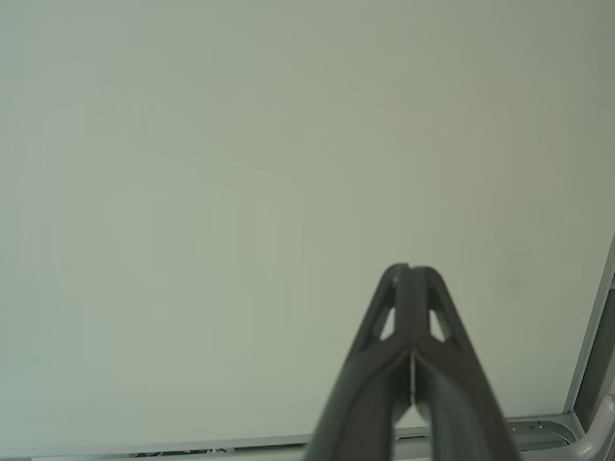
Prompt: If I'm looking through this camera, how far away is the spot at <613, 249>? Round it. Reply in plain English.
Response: Along the camera's viewing axis, the spot at <613, 249> is 69 cm out.

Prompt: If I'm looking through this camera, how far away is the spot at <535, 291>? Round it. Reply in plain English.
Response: Along the camera's viewing axis, the spot at <535, 291> is 73 cm out.

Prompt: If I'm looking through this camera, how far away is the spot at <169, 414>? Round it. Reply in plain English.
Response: Along the camera's viewing axis, the spot at <169, 414> is 86 cm out.

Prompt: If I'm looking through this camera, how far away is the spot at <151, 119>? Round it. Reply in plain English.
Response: Along the camera's viewing axis, the spot at <151, 119> is 63 cm out.

